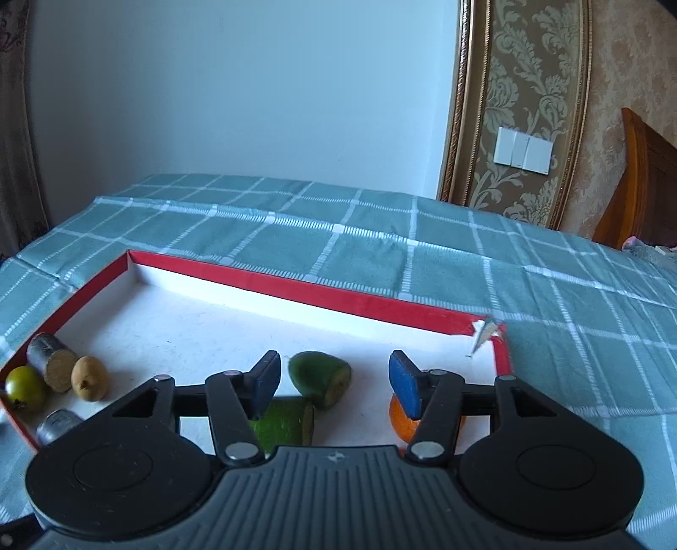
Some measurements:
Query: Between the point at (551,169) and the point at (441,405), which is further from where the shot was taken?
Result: the point at (551,169)
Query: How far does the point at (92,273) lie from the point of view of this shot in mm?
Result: Estimated at 276 mm.
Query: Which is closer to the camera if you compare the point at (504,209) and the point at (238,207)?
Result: Closer: the point at (238,207)
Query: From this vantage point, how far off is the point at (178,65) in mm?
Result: Looks like 570 mm.
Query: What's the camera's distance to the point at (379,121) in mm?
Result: It's about 674 mm away.
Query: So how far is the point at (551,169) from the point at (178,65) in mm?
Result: Approximately 980 mm.
